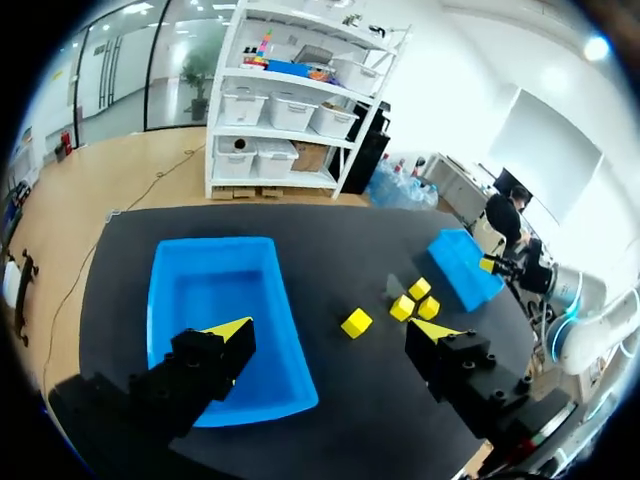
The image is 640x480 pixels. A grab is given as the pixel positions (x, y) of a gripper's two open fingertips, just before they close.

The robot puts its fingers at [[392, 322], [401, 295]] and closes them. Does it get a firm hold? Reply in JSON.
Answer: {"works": true}

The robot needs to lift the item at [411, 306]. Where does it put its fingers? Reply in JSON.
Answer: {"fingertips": [[389, 301], [409, 317]]}

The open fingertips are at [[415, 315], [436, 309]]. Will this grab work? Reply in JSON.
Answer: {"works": true}

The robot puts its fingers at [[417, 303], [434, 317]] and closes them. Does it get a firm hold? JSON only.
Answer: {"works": true}

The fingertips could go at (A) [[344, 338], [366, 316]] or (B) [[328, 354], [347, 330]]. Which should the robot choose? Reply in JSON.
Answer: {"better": "A", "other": "finger_hits_object"}

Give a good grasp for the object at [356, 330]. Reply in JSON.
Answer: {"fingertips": [[342, 314], [365, 336]]}

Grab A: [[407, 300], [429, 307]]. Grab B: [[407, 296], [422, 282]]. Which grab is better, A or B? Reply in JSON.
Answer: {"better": "B", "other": "misses"}

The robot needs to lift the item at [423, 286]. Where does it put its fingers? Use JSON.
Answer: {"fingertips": [[410, 279], [427, 299]]}

